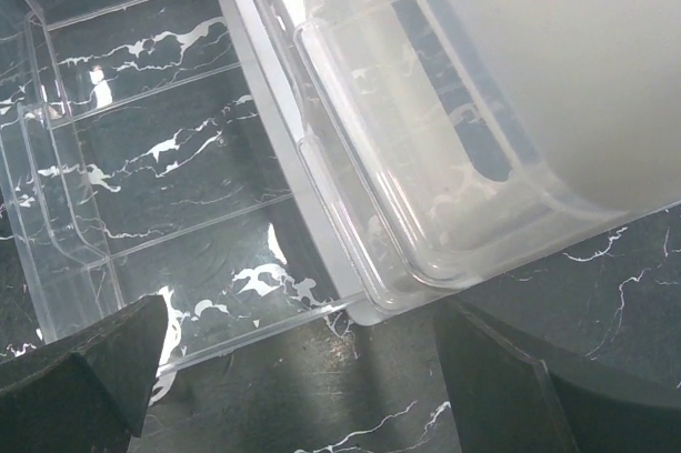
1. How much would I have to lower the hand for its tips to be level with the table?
~9.9 centimeters
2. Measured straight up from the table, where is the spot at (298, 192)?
~0.0 centimeters
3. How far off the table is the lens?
~24.8 centimeters
